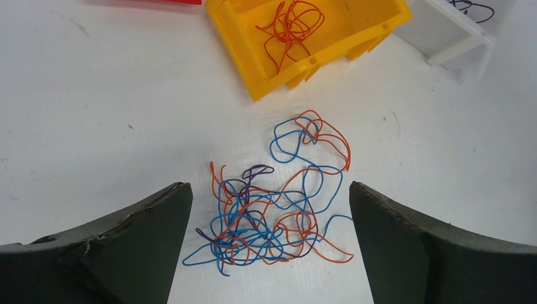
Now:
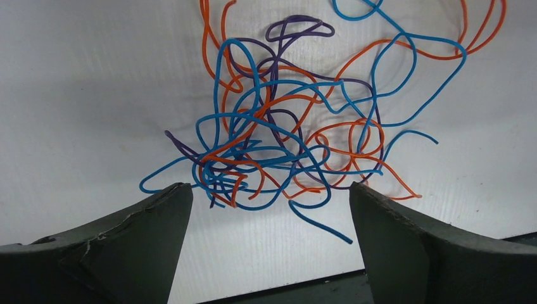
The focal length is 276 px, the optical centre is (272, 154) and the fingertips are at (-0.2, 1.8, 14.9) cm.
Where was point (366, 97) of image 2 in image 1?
[302, 199]
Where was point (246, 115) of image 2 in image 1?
[234, 215]
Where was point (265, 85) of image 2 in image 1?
[243, 199]
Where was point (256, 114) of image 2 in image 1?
[240, 214]
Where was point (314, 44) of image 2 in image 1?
[268, 176]
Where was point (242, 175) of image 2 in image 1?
[237, 248]
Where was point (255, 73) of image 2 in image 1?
[237, 194]
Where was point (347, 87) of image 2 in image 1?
[290, 195]
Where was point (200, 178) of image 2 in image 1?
[214, 251]
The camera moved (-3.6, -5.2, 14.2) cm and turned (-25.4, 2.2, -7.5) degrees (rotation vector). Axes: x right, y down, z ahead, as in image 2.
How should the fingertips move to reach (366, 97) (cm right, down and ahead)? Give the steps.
In image 1: (302, 199)
Lens distortion: small
Corrected for the turn = (302, 199) rotated by (25.4, -2.2, 7.5) degrees = (294, 78)
Disparity in x = 294 − 366 = -72 px
Pixels from centre = 294 − 272 = 22 px
Depth = (focal length × move right − pixels from centre × move ahead) / disparity = (276 × (-3.6) − 22 × 14.2) / (-72) = (-993.6 − 312.4) / (-72) = -1306 / (-72) = 18.1 cm
Right of the camera = (x − centre x) × depth / focal length = (366 − 272) × 18.1 / 276 = 6.2 cm
Down from the camera = (y − centre y) × depth / focal length = (97 − 154) × 18.1 / 276 = -3.7 cm
From the fingertips = (right, down, depth) − fingertips = (6.2, -3.7, 18.1) − (-0.2, 1.8, 14.9) = (6.4, -5.5, 3.2) cm
Between the fingers? no
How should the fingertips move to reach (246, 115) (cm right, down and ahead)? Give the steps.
In image 1: (234, 215)
Lens distortion: small
Corrected for the turn = (234, 215) rotated by (25.4, -2.2, 7.5) degrees = (223, 85)
Disparity in y = 85 − 115 = -30 px
Pixels from centre = 85 − 154 = -69 px
Depth = (focal length × move down − pixels from centre × move ahead) / disparity = (276 × (-5.2) − (-69) × 14.2) / (-30) = (-1435.2 − (-979.8)) / (-30) = -455.4 / (-30) = 15.2 cm
Right of the camera = (x − centre x) × depth / focal length = (246 − 272) × 15.2 / 276 = -1.4 cm
Down from the camera = (y − centre y) × depth / focal length = (115 − 154) × 15.2 / 276 = -2.1 cm
From the fingertips = (right, down, depth) − fingertips = (-1.4, -2.1, 15.2) − (-0.2, 1.8, 14.9) = (-1.2, -3.9, 0.3) cm
Between the fingers? no
